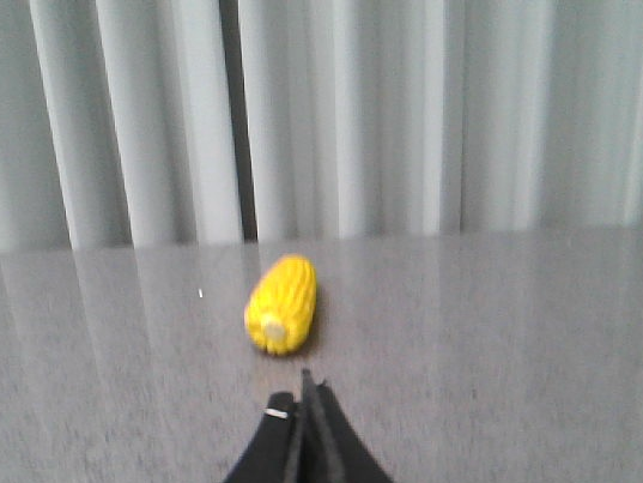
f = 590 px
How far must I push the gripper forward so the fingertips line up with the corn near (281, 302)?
The corn near (281, 302): 0.316 m.

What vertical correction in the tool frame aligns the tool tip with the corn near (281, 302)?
Move 0.108 m down.

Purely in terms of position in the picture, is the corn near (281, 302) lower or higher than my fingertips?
In the picture, the corn near (281, 302) appears higher than the fingertips.

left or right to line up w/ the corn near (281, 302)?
The answer is left.

